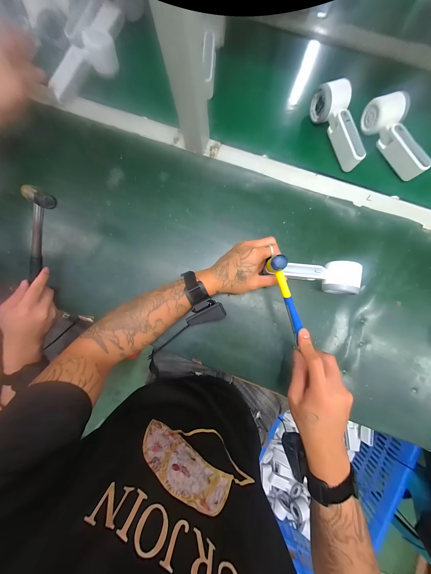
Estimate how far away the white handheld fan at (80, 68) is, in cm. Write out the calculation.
Edges: (48, 85), (115, 45)
Actual size ~ 15.7 cm
Apparent size = sqrt((115 - 48)**2 + (85 - 45)**2) = 78 px
Focal length ~ 190 px
Depth = focal length * actual size / apparent size = 190 * 15.7 / 78 = 38.2 cm
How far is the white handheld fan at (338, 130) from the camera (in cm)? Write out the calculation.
Edges: (327, 82), (347, 172)
Actual size ~ 18.0 cm
Apparent size = sqrt((347 - 327)**2 + (172 - 82)**2) = 92 px
Depth = focal length * actual size / apparent size = 190 * 18.0 / 92 = 37.2 cm
